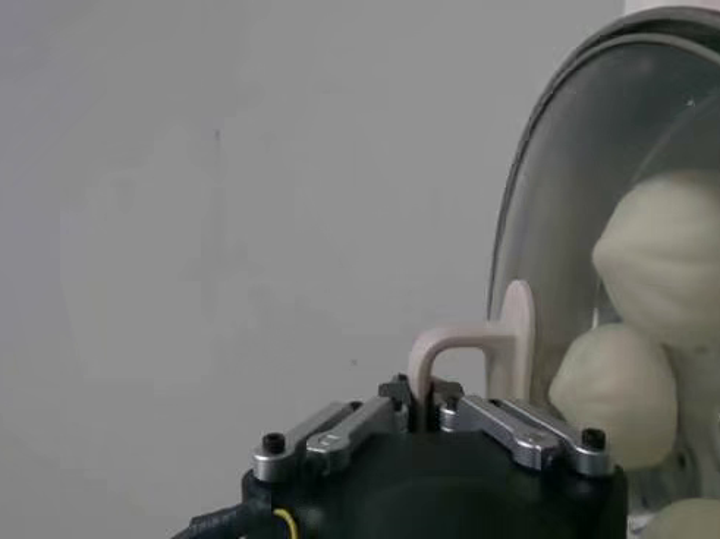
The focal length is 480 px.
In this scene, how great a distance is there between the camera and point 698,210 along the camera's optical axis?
17.3 cm

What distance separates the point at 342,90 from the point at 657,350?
37.3cm

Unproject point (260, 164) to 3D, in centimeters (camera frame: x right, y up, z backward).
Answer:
(-10.0, 10.6, -49.5)

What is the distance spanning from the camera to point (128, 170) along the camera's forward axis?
50.8 centimetres

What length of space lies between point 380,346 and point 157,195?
0.910ft

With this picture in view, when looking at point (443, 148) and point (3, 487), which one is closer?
point (443, 148)

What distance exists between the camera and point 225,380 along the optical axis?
0.52 m

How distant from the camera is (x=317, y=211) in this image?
49.7 centimetres

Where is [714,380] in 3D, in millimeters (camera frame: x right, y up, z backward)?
(160, -50, -204)

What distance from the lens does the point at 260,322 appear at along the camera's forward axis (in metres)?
0.51

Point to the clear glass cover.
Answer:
(565, 176)

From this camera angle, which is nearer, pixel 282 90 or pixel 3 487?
pixel 282 90

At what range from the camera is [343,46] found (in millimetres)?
479

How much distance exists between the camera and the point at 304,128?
1.604 ft

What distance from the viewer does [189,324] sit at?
520mm

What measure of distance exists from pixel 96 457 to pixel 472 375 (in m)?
0.42

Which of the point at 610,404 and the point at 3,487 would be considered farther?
the point at 3,487

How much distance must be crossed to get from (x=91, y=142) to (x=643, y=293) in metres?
0.52
